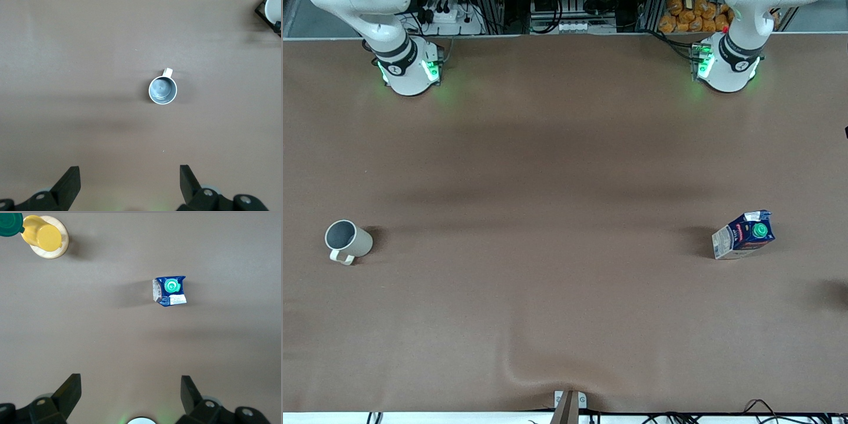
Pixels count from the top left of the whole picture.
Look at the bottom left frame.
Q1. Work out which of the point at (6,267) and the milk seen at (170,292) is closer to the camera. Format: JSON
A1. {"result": "milk seen at (170,292)"}

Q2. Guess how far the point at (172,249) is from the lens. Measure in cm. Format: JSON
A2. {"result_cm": 57.2}

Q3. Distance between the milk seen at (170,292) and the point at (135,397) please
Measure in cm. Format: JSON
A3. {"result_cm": 48.2}

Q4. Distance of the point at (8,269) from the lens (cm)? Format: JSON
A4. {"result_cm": 58.7}

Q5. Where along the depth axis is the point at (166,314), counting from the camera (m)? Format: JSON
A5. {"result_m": 0.617}

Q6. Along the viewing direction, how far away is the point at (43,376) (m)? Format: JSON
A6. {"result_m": 0.670}

